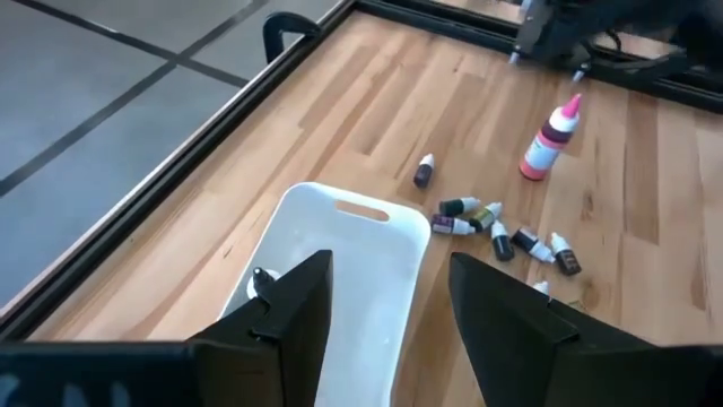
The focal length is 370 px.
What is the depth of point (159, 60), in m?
2.07
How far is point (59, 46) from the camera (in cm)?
210.3
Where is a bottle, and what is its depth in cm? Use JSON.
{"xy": [554, 136], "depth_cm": 41.8}
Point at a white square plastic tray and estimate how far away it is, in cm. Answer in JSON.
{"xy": [377, 247], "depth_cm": 39.4}
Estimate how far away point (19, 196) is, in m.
1.50
